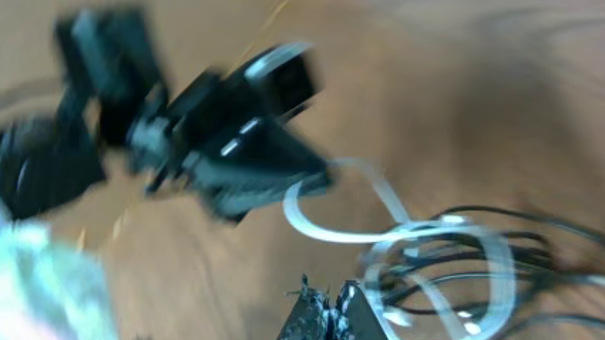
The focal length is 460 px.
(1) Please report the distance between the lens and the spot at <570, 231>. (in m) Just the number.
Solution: 0.374
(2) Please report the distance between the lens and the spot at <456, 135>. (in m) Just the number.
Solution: 0.502
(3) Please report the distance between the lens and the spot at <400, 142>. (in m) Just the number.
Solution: 0.556
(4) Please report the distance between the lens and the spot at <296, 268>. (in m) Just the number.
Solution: 0.578
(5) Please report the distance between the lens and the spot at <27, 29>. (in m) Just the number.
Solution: 0.809
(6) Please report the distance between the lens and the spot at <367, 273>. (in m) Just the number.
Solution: 0.499
